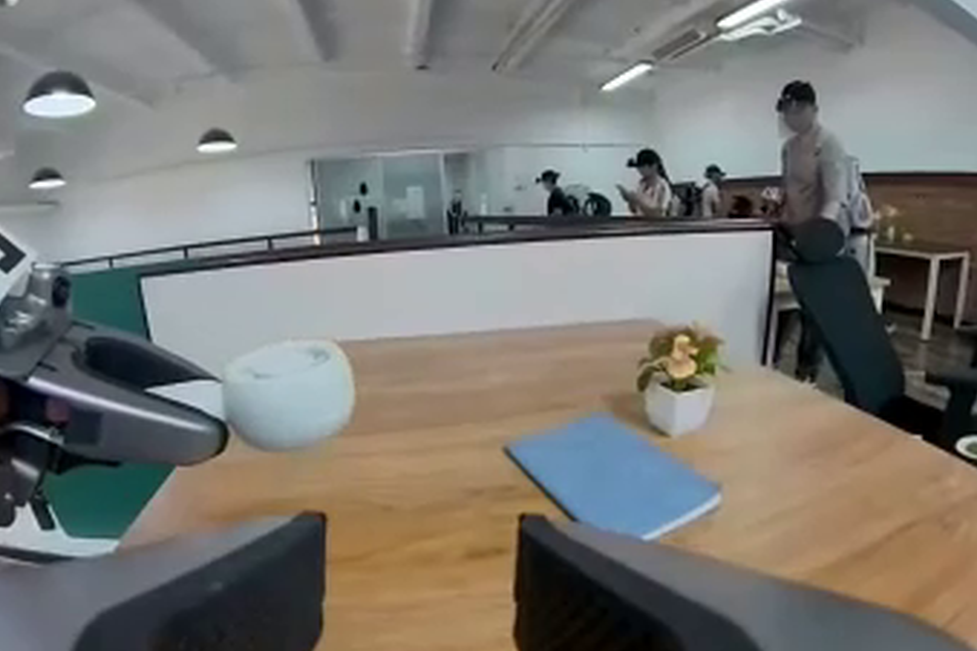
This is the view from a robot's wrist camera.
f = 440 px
Question: If I'm looking through this camera, how far away is the object seen at (286, 393)? No need to be exact. Tell me briefly.
Answer: Somewhere near 22 cm.

Question: What would you say the width of the object seen at (286, 393) is? No need to be exact. Tell me briefly.
Answer: Maybe 7 cm.

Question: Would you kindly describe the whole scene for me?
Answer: A wooden table with a blue book and a small potted plant stands in front of a low white partition, while a robot gripper on the left holds a pale rounded cup. Dark gripper jaws are visible along the bottom edge. Behind the partition, several people in dark caps are in a large white room with hanging lamps.

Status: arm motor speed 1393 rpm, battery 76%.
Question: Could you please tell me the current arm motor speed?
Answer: The arm motor speed is 1393 rpm.

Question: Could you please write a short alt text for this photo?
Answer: A robot gripper holds a pale rounded cup beside a wooden table in a busy indoor workspace.

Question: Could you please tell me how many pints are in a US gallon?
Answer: Eight pints.

